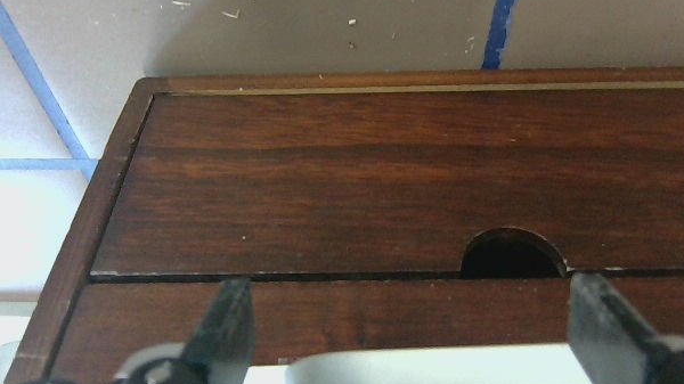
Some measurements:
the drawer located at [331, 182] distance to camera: 23 centimetres
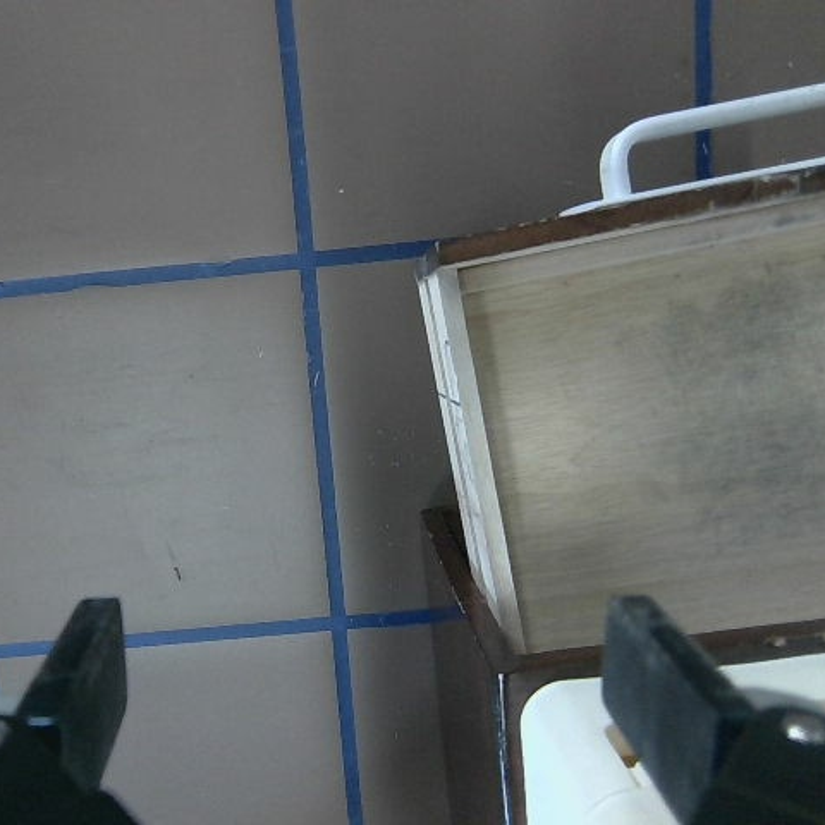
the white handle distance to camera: 33 centimetres
